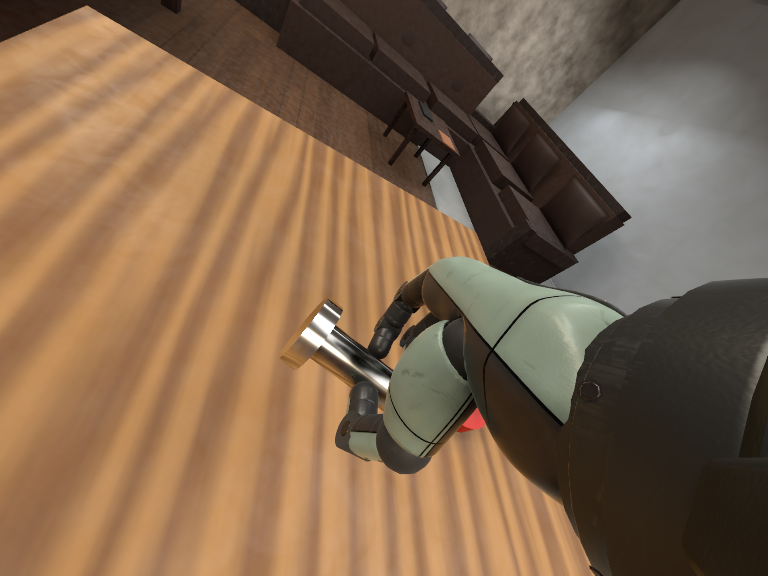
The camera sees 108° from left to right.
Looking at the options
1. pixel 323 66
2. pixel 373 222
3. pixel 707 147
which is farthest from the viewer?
pixel 707 147

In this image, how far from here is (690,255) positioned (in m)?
2.868

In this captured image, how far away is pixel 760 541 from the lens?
16 mm

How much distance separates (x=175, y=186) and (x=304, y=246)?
0.149 meters

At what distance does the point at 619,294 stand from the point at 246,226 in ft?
13.620

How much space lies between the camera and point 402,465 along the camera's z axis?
0.098 m

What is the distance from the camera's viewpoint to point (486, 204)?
3073 mm

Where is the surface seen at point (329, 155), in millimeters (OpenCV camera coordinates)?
(-104, -252, 530)

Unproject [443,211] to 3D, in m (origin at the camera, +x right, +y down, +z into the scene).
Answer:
(0.612, -0.787, 2.865)

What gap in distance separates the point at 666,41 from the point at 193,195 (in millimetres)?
5943

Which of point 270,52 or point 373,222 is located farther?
point 270,52

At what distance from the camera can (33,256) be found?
0.205 meters

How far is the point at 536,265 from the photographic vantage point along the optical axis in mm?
3000

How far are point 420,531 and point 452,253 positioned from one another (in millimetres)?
483

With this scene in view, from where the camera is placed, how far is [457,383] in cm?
8.4

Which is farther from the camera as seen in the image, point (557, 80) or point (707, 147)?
point (557, 80)

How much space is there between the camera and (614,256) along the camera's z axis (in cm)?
341.7

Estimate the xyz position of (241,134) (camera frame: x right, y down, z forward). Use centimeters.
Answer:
(-21.1, -22.8, 41.3)

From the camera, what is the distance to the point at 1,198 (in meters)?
0.212

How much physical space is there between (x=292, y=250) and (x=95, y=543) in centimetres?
27.8

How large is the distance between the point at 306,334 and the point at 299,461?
0.160m

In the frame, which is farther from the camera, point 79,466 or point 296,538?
point 296,538

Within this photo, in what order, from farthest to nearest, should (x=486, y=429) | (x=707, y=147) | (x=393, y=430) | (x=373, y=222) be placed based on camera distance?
(x=707, y=147) → (x=373, y=222) → (x=486, y=429) → (x=393, y=430)
